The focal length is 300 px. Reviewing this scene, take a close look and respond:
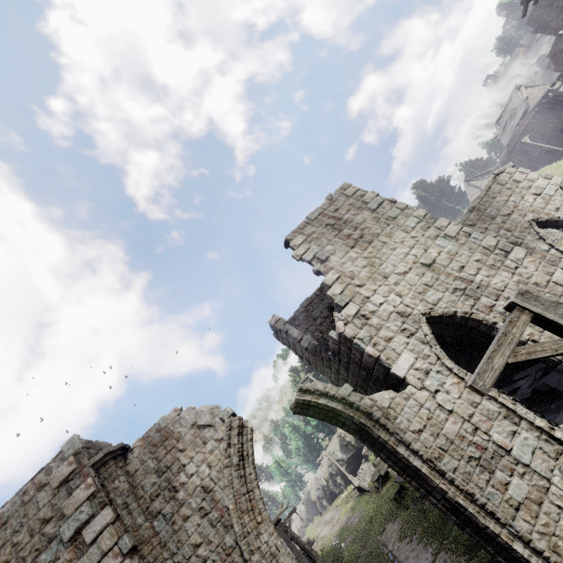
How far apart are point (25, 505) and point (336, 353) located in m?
9.45

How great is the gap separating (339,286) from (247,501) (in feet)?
21.0

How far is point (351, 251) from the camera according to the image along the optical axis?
10.9 m

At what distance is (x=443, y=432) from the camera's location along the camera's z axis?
7.32 meters

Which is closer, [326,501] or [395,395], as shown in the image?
[395,395]

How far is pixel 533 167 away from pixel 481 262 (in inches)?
1503

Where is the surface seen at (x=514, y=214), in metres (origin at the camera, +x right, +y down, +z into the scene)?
(9.36, -2.72, 12.13)

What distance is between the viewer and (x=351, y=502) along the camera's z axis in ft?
98.2

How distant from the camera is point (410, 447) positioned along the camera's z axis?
7083mm

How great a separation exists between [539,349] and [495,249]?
307 inches

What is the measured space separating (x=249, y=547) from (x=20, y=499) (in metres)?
5.95

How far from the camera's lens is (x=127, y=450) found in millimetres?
8433

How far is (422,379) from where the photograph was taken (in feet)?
26.4

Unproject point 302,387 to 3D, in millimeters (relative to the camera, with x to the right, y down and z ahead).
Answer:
(580, 2875, 8179)

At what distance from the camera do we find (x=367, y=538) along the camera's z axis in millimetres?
18884

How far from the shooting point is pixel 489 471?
268 inches

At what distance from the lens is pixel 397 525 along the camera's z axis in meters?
16.2

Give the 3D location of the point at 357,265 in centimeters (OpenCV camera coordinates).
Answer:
(266, -57, 1045)

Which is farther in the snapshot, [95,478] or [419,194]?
[419,194]

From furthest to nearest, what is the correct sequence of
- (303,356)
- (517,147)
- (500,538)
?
(517,147) → (303,356) → (500,538)

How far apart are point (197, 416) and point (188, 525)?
7.64ft

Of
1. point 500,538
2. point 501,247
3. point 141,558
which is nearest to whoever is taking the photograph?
point 500,538

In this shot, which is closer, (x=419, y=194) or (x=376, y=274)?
(x=376, y=274)
